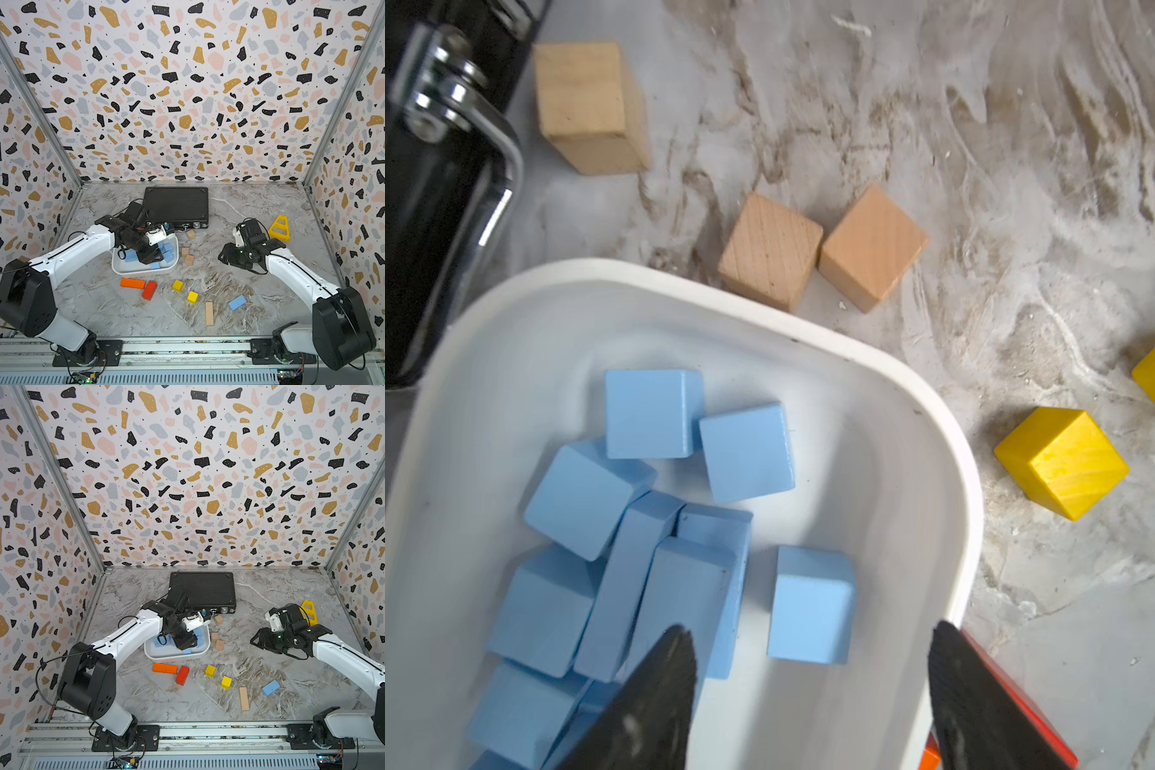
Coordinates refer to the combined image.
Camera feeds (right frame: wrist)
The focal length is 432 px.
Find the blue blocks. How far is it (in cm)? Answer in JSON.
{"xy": [655, 412], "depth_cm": 15.3}
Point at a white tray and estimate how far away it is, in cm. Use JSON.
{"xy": [957, 466], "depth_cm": 12.5}
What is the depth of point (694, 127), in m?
0.182
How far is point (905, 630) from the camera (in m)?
0.148
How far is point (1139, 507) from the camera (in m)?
0.195
